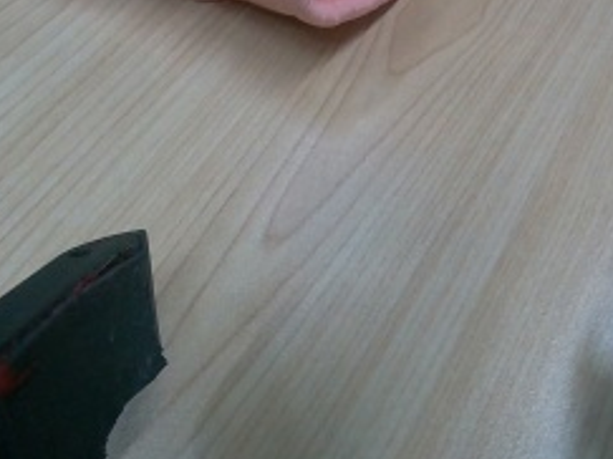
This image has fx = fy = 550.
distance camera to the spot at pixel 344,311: 11.6 cm
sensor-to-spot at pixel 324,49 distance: 15.8 cm
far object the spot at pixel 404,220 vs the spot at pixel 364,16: The spot at pixel 364,16
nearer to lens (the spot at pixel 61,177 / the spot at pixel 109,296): The spot at pixel 109,296
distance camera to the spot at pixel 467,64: 14.7 cm
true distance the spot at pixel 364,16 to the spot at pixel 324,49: 1.8 cm
